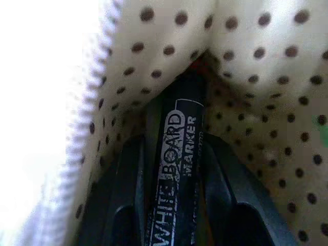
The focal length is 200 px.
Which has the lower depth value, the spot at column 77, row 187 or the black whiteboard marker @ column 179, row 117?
the spot at column 77, row 187
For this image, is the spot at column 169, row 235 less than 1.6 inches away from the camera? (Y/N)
N
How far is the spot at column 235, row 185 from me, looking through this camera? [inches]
roughly 2.5 inches
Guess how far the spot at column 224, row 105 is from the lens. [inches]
roughly 4.1 inches
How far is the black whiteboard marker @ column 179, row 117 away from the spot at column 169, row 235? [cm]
roughly 4.7 centimetres
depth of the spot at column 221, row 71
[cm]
roughly 8.6 centimetres
